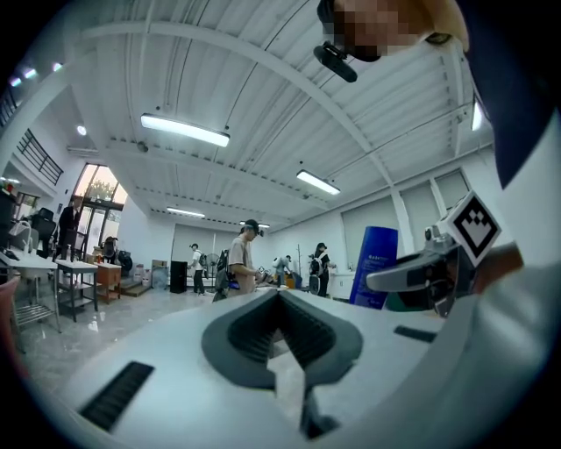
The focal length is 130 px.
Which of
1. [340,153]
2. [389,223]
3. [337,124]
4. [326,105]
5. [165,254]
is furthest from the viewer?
[165,254]

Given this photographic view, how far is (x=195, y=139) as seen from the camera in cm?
167.6

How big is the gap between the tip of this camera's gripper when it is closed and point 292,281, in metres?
3.712

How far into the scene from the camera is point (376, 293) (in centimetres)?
15.0

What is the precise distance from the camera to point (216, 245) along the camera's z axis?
4834 mm

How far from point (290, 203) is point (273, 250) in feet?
7.812

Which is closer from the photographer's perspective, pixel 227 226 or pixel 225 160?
pixel 225 160

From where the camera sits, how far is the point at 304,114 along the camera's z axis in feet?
4.702

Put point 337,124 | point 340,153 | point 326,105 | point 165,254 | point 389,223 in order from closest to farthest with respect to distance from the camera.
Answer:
1. point 326,105
2. point 337,124
3. point 340,153
4. point 389,223
5. point 165,254

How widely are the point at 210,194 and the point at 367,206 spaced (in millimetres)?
4340

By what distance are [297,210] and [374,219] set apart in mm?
2428

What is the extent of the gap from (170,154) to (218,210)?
2368 millimetres

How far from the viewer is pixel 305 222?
4.977 metres

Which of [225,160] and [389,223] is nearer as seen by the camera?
[225,160]

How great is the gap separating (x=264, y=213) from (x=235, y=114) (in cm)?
355.2

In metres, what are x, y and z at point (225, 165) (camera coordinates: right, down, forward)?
(-1.017, -1.120, 2.325)

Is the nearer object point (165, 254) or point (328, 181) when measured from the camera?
point (328, 181)

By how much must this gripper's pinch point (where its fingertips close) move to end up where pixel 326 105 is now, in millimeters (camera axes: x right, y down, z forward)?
(526, -1369, 1028)

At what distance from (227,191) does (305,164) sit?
2.068m

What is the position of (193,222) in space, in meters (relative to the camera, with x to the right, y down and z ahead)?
(-3.141, -0.041, 4.381)

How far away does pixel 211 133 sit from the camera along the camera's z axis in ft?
4.332

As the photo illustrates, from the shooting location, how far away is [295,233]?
5283 mm

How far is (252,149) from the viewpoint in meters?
2.021

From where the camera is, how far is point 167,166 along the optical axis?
2109 mm

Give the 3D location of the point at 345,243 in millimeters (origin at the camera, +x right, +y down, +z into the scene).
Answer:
(1985, 591, 3644)

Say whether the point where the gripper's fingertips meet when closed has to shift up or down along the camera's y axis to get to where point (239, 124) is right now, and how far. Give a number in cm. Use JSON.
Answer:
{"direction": "up", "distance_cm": 143.2}

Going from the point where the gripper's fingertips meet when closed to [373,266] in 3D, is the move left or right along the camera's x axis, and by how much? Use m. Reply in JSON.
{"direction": "right", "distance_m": 0.130}
